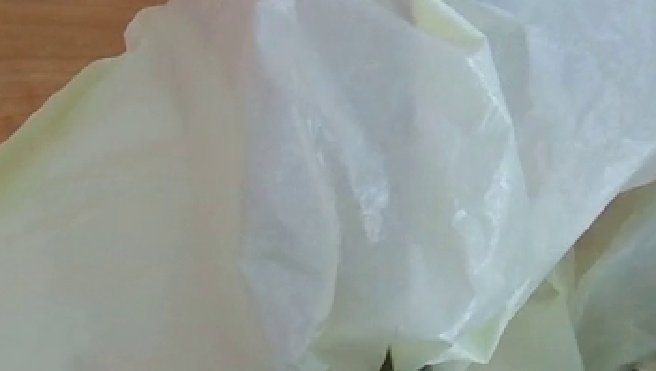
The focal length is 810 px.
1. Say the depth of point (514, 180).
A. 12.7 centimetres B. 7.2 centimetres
A. 12.7 centimetres
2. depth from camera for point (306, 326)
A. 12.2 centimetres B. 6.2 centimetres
A. 12.2 centimetres
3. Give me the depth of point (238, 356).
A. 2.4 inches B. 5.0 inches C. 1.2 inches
B. 5.0 inches
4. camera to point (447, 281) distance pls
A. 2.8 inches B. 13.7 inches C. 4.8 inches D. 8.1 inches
C. 4.8 inches
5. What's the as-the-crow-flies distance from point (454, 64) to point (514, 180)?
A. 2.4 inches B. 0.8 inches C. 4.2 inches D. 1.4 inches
B. 0.8 inches
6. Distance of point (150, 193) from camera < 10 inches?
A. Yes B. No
A. Yes
